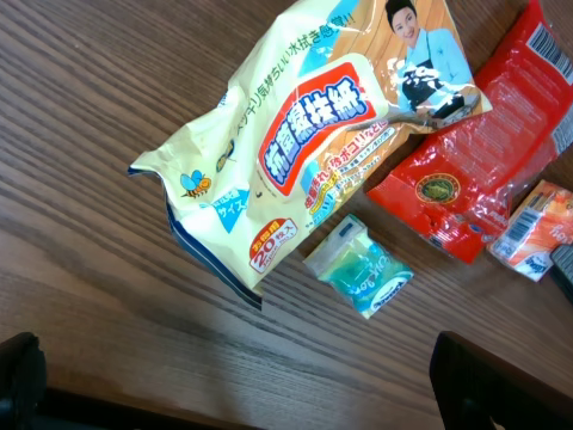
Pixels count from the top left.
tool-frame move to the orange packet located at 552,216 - right 25.5 cm, down 6.5 cm, forward 20.9 cm
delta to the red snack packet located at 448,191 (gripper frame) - right 14.8 cm, down 3.2 cm, forward 18.1 cm
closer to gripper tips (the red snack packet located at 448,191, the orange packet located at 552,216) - the red snack packet
